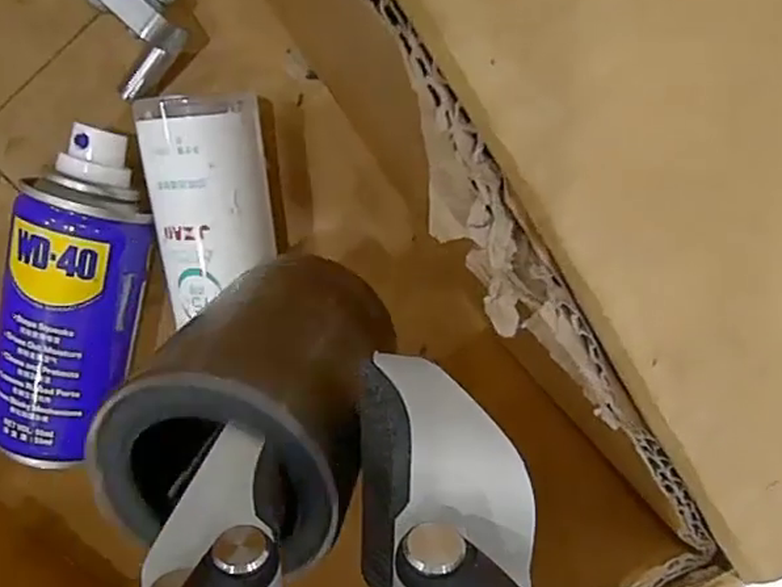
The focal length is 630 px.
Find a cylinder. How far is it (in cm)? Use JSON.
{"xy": [272, 359], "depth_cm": 11.7}
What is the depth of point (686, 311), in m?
0.097
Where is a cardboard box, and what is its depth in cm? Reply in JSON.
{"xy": [739, 89], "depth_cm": 8.4}
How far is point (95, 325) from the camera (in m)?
0.204
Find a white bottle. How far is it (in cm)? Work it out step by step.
Position in the image: (202, 147)
Edge pixels: (154, 213), (270, 197)
Span in pixels = sqrt((270 - 154)^2 + (213 - 197)^2) = 117 px
Actual span: about 3.6 cm
Depth = focal length * actual span / span in pixels = 630 * 3.6 / 117 = 19.4 cm
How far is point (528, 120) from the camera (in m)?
0.082
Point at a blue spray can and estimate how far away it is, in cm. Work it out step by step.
Position in the image: (80, 234)
Edge pixels: (50, 467), (95, 127)
Span in pixels = sqrt((95 - 50)^2 + (467 - 127)^2) = 343 px
Actual span: about 11.3 cm
Depth = focal length * actual span / span in pixels = 630 * 11.3 / 343 = 20.8 cm
